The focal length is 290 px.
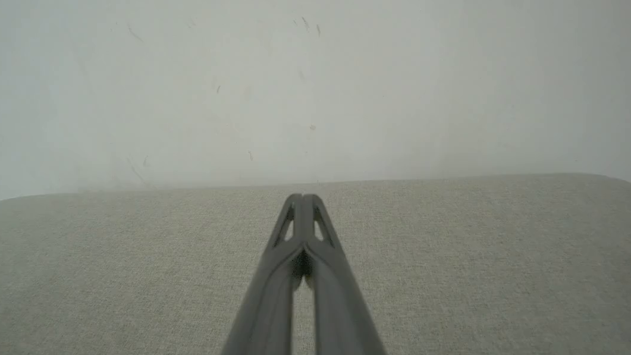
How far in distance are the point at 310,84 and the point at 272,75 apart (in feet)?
0.20

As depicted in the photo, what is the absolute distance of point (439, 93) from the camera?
0.45 metres

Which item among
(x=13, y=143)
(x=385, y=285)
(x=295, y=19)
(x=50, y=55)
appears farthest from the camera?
(x=13, y=143)

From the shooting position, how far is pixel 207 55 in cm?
46.2

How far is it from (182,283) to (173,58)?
37.9cm

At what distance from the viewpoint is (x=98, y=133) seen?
0.56m

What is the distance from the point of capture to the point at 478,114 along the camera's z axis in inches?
17.99

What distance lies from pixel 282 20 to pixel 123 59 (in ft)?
0.93

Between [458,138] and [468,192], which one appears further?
[458,138]

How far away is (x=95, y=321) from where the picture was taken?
222 millimetres

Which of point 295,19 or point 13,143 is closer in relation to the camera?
point 295,19

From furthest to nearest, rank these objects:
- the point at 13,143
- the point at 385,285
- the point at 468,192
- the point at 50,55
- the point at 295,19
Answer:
the point at 13,143, the point at 50,55, the point at 295,19, the point at 468,192, the point at 385,285

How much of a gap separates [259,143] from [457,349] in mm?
435

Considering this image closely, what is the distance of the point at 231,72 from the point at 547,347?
1.618ft

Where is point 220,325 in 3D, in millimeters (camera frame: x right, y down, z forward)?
(-72, 112, 212)

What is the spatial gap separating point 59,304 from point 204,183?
366 millimetres

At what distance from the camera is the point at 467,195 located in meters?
0.35

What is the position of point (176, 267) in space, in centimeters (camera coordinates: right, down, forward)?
(-13.5, 8.7, 27.3)

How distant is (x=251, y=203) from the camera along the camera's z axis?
1.248 feet

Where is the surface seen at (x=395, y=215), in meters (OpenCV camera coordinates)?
(0.087, 0.042, 0.321)

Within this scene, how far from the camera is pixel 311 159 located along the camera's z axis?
1.751 ft

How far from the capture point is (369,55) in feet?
1.42
